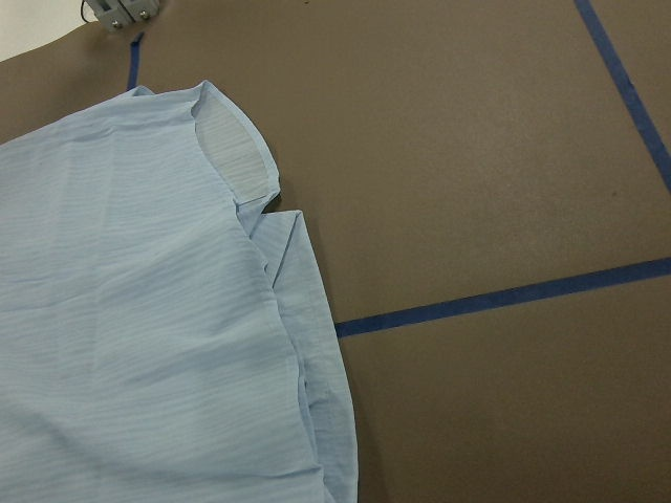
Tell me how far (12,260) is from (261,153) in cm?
23.9

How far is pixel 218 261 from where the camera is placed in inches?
14.02

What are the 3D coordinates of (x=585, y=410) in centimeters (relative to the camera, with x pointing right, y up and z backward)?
(12.9, -8.4, -25.2)

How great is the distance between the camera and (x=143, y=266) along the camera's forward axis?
0.376 meters

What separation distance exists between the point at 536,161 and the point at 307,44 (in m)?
0.231

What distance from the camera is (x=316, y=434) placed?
280 millimetres

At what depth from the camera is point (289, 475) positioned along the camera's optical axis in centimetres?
27.5

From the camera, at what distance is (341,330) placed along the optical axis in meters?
0.308

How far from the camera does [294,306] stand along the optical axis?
1.046 ft

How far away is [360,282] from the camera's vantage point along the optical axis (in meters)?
0.319

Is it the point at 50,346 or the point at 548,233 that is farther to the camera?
the point at 50,346

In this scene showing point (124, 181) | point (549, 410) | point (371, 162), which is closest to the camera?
point (549, 410)

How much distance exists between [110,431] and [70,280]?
0.452ft

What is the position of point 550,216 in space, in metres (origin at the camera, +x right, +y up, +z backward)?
(0.134, 0.021, -0.302)

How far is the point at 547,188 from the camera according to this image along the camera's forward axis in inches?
12.25

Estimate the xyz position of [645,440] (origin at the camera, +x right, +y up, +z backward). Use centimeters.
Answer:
(15.3, -9.5, -23.9)

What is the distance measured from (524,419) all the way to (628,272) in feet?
0.338

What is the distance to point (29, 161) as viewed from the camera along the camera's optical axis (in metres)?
0.472

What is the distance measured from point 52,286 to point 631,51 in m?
0.471

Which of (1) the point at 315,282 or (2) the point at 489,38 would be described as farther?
(2) the point at 489,38

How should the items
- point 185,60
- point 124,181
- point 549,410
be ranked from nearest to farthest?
point 549,410 < point 124,181 < point 185,60

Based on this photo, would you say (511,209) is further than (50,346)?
No

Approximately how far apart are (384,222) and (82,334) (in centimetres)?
23.8
